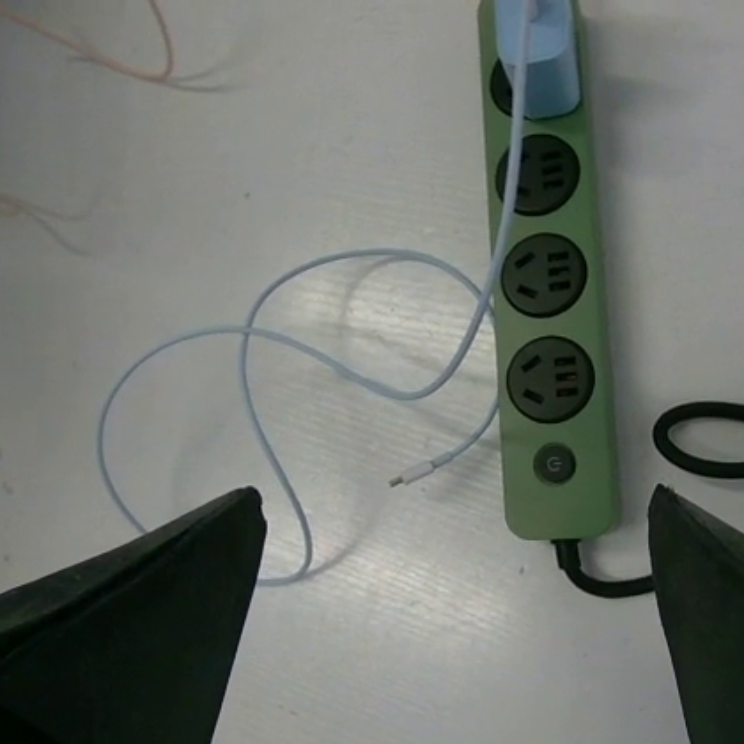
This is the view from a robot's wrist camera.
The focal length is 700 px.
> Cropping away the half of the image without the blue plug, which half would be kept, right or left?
Right
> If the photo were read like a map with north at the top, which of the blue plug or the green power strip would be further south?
The green power strip
